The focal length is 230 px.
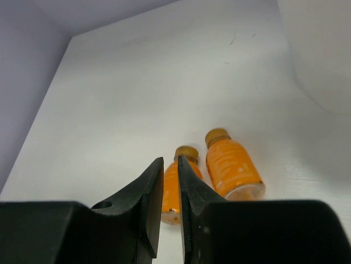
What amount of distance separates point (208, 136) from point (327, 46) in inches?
7.46

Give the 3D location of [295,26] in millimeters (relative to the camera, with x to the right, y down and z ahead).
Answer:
(123, -107, 227)

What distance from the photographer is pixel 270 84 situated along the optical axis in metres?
0.371

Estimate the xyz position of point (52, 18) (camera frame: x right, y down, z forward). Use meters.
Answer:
(-0.446, -0.407, 0.810)

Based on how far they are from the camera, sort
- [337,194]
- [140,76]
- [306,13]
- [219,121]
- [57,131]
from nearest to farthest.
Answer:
1. [306,13]
2. [337,194]
3. [219,121]
4. [140,76]
5. [57,131]

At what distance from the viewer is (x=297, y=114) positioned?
0.329 meters

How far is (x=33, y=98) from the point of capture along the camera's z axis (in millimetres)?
765

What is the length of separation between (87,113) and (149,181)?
0.554 meters

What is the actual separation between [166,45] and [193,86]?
16.6 centimetres

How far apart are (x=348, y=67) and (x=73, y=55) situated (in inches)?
32.02

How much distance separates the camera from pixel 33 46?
29.97 inches

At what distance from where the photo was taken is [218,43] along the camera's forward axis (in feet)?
1.533

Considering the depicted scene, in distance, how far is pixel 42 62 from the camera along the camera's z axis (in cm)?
78.8

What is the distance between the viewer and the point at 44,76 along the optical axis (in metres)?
0.795

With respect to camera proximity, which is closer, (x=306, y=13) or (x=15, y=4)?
(x=306, y=13)

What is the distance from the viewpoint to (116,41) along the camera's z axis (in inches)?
26.86

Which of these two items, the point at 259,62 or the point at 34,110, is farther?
the point at 34,110

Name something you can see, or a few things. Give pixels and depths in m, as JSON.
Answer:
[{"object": "orange bottles", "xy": [231, 172], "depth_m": 0.278}]
